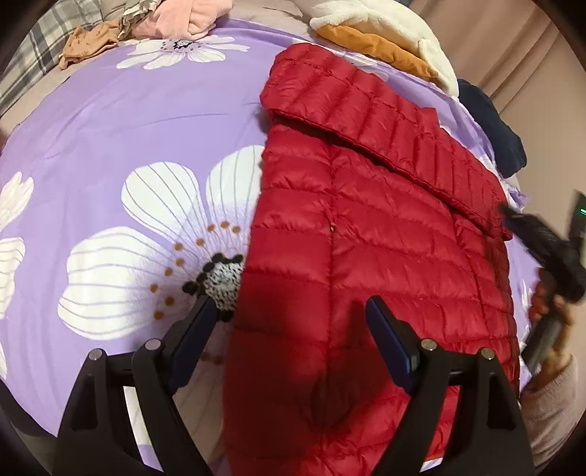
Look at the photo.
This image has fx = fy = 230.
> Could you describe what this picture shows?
A red quilted puffer garment lies on a purple bedspread with white flowers, with black gripper fingers in front, other fabric items at the back and a hand holding a dark device on the right.
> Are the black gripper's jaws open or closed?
Open
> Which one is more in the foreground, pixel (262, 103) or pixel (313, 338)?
Pixel (313, 338).
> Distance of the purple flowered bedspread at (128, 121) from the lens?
16.8 cm.
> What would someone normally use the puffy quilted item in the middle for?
Wearing to keep warm
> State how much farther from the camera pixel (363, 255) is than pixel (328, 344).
3.3 cm.
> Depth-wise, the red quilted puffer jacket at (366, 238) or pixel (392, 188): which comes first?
The red quilted puffer jacket at (366, 238).
